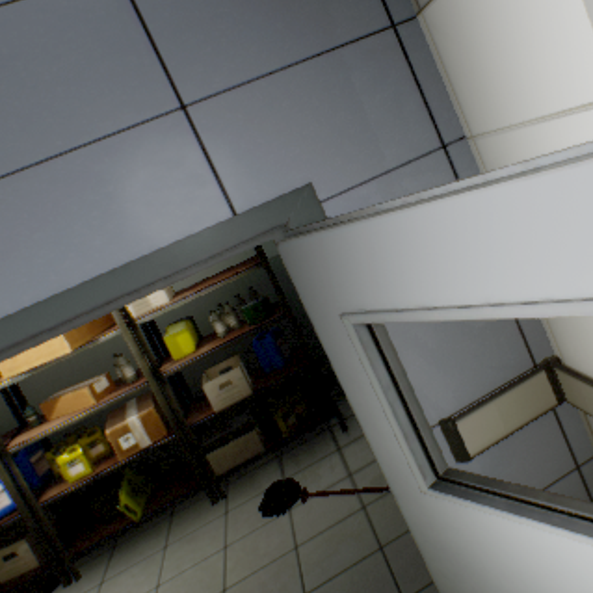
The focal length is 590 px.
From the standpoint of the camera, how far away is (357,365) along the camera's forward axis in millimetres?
2010

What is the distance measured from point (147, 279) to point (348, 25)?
1.14 meters

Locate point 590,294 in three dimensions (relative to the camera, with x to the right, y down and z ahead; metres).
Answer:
(0.59, 0.00, 1.11)

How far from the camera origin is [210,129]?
82.5 inches

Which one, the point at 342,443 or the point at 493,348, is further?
the point at 342,443

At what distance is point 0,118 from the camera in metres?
2.04

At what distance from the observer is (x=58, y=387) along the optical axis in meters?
5.95

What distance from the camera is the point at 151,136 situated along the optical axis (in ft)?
6.83

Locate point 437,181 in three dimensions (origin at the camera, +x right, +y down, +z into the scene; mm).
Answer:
(548, -445, 2195)

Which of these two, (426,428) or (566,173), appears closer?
(566,173)

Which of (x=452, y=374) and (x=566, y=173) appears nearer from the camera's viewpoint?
(x=566, y=173)

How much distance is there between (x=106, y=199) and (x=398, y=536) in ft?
9.00

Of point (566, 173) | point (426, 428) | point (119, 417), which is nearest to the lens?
point (566, 173)

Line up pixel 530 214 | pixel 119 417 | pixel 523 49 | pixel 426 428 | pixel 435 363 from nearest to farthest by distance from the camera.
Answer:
1. pixel 530 214
2. pixel 523 49
3. pixel 426 428
4. pixel 435 363
5. pixel 119 417

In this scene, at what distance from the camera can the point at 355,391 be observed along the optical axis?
6.91 feet

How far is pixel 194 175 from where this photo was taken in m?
2.12

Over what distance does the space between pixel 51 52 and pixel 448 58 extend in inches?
52.0

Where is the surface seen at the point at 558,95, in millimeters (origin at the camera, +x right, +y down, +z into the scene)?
(710, -544, 1464)

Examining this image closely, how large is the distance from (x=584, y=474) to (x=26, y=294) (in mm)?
2231

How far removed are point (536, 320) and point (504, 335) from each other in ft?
0.49

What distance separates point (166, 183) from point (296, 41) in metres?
0.67

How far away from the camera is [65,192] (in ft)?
6.86

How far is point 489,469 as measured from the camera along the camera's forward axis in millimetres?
2396
